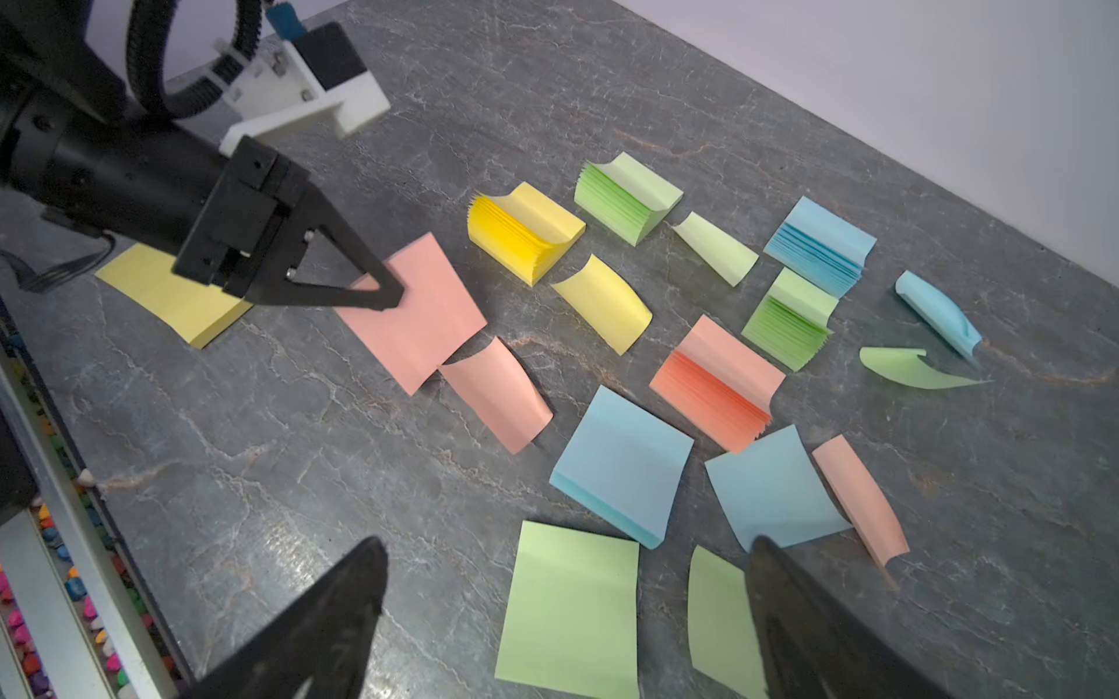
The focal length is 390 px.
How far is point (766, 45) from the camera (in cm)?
45.8
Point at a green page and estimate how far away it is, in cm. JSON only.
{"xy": [722, 622], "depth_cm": 24.5}
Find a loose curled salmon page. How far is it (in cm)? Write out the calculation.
Pixel: (496, 393)
Endpoints: (470, 356), (534, 437)
Size in pixels = √((534 - 470)² + (437 - 356)²) = 103 px
Physical size ≈ 7.9 cm
Depth = focal length · physical size / size in pixels = 390 · 7.9 / 103 = 29.9 cm
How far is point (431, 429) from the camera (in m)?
0.288
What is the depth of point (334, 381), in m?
0.300
